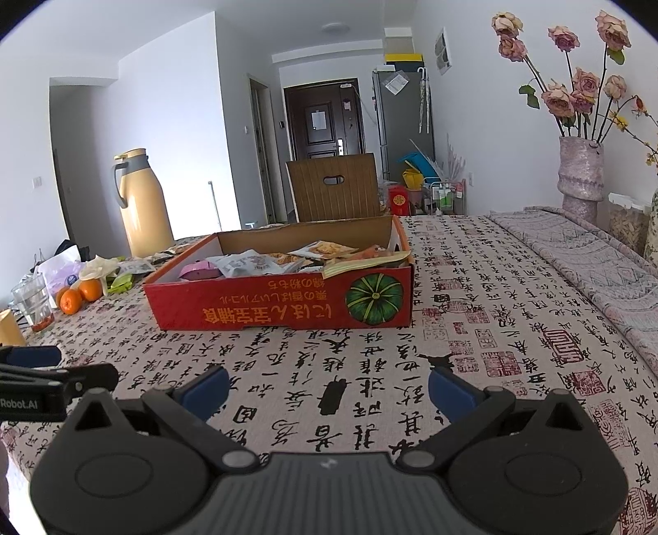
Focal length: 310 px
1. Give me the depth of the shallow red cardboard box at x=284, y=307. Tell me briefly.
Estimated at 324 millimeters.
2. From where the camera sits, does pixel x=306, y=287 lie nearer than pixel x=205, y=239? (yes/no)
yes
3. Quick one: depth of pixel x=385, y=228? Tell me briefly.
About 492 millimeters from the camera.
4. Which is closer to the camera if you compare pixel x=102, y=171 and pixel x=487, y=494? Tell me briefly.
It looks like pixel x=487, y=494 is nearer.
5. How far back from the lens is pixel x=219, y=119? Tell me briefly.
That's 2428 millimeters.
6. Along the viewing direction, how far away is pixel x=120, y=395? Tell me briefly.
Approximately 255 millimeters.
